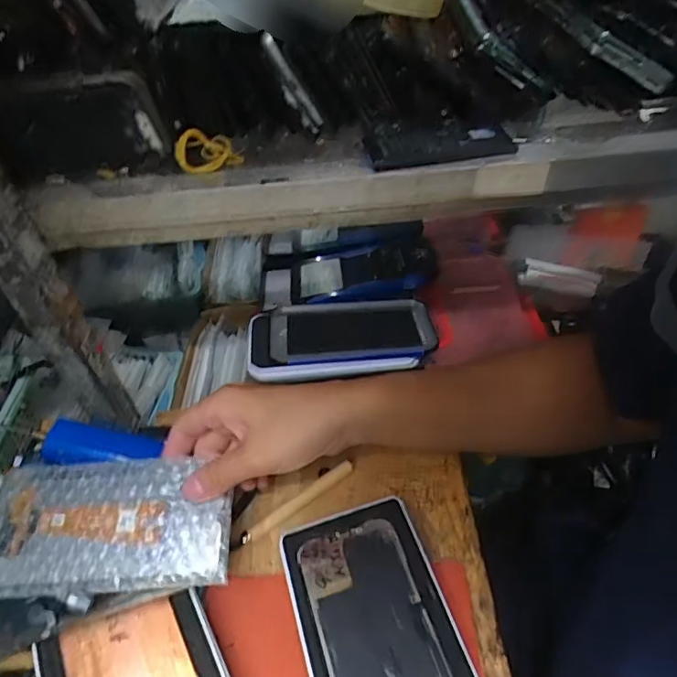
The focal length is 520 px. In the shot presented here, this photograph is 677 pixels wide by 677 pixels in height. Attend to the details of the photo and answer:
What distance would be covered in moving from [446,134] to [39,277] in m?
0.30

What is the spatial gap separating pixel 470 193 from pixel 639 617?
279mm

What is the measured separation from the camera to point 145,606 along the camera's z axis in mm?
352

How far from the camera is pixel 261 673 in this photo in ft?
1.15

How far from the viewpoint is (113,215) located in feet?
1.20

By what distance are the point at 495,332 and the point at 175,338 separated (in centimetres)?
46.2

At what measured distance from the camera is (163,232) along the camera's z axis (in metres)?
0.38

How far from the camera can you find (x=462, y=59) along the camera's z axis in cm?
35.4

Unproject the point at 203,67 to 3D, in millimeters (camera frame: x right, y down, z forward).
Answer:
(-94, -189, 364)

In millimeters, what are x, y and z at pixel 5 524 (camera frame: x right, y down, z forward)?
(-237, 132, 371)

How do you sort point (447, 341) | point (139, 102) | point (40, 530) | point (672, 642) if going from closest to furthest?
point (672, 642) → point (139, 102) → point (40, 530) → point (447, 341)

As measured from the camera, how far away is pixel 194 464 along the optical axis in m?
0.39

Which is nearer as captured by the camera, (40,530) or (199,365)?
(40,530)

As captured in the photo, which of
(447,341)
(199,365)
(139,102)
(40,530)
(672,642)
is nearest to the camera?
(672,642)

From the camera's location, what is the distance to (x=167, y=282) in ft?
2.60

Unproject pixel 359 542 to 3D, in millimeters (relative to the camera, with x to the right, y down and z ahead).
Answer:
(16, 154, 394)

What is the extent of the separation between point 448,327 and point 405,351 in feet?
0.29

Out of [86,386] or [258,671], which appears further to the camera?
[86,386]

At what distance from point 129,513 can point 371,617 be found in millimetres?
185

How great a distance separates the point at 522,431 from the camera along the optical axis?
16.01 inches

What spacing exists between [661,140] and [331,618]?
391 millimetres

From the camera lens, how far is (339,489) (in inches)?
17.38
